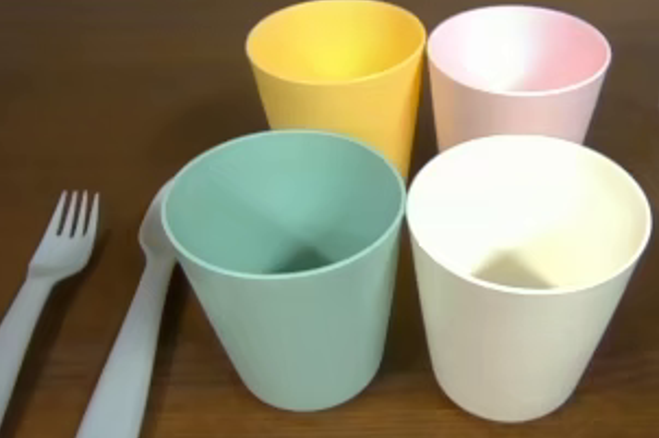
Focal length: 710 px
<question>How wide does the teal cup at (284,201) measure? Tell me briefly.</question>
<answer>For the teal cup at (284,201), the width is 6.7cm.</answer>
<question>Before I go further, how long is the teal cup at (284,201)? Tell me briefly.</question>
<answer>Physically, the teal cup at (284,201) is about 9.8cm in length.</answer>
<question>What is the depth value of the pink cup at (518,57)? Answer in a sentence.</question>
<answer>The distance between the camera and the pink cup at (518,57) comes out to 33.1cm.</answer>
